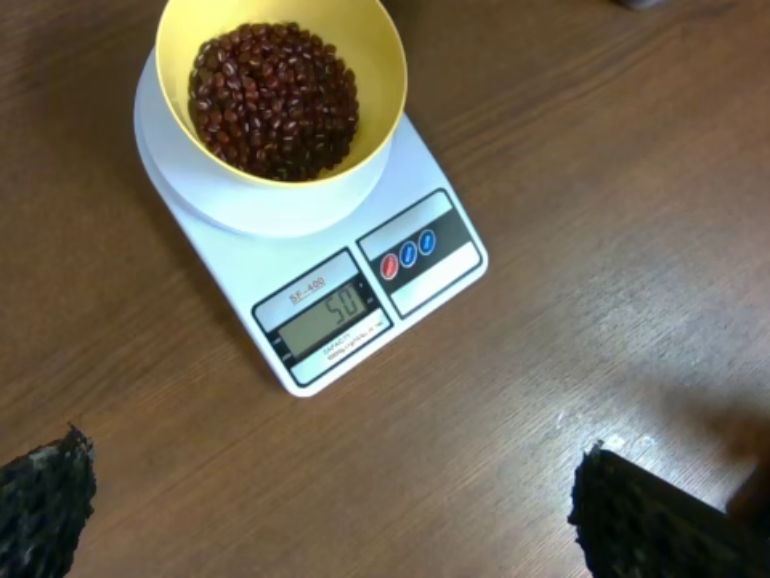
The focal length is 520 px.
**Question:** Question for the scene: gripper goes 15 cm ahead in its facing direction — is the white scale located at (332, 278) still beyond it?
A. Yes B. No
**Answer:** A

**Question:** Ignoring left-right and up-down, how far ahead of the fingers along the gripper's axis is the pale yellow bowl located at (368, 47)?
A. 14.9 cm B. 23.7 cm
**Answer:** B

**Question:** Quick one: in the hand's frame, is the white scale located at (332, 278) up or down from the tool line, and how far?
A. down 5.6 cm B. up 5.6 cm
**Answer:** A

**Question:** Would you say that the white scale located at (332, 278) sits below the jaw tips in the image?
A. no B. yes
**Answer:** A

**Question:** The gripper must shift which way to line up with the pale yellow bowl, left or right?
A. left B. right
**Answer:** B

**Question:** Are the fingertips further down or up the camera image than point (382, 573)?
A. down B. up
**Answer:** B

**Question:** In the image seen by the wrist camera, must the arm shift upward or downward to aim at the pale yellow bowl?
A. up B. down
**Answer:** A

